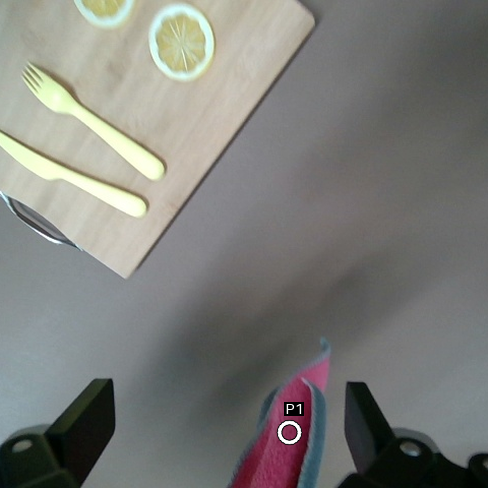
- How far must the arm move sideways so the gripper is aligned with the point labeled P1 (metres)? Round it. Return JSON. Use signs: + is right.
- {"right_m": 0.03}
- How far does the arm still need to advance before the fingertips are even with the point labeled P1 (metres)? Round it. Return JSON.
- {"value_m": 0.04}
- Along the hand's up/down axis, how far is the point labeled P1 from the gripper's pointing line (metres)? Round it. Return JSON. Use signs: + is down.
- {"down_m": 0.04}
